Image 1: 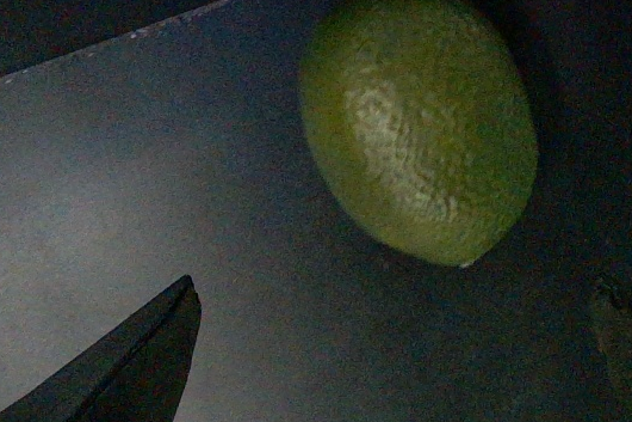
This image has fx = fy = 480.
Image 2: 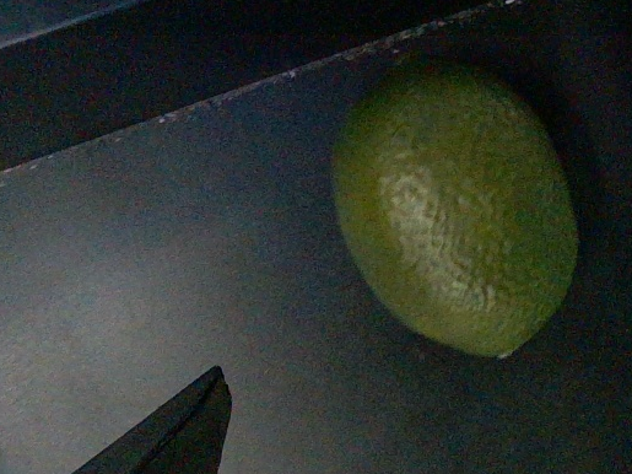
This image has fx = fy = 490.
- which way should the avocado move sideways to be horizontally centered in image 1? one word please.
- Left.
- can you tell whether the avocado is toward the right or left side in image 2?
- Right.
